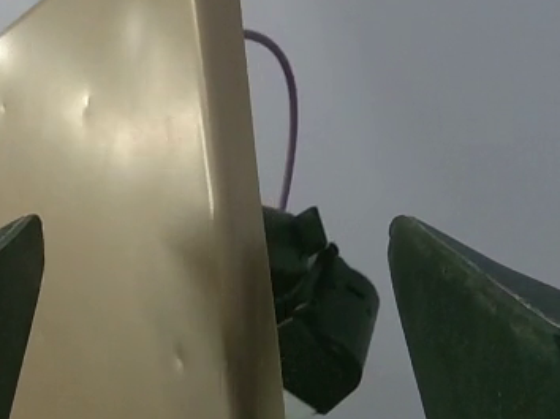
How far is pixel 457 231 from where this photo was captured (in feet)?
2.344

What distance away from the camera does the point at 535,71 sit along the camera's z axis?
0.627 m

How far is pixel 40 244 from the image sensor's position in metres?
0.144

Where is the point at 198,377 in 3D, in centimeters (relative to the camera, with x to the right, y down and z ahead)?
(-2.2, 4.5, 17.1)

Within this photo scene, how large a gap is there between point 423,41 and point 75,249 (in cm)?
51.3

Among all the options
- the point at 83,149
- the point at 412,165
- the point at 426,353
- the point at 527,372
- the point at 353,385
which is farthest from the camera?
the point at 412,165

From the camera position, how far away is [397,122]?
0.677 meters

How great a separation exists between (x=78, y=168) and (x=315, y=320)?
0.210 metres

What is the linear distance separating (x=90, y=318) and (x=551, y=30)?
55.6cm

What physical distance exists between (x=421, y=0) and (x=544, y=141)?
191mm

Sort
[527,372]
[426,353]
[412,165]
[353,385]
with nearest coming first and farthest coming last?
[527,372] → [426,353] → [353,385] → [412,165]

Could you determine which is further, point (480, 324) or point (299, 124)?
point (299, 124)

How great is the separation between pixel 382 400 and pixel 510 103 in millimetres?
399

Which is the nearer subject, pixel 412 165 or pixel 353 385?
pixel 353 385

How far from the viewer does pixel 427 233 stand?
0.128m

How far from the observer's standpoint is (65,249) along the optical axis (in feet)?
0.704

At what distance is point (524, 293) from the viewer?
0.098 meters

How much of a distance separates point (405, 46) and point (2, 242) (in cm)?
58.2

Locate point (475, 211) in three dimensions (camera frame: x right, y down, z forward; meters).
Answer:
(0.210, 0.000, 0.700)

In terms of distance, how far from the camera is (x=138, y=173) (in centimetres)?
18.5

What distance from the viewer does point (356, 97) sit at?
0.676m

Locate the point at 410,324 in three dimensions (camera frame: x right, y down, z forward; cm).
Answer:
(2.7, 2.4, 13.7)
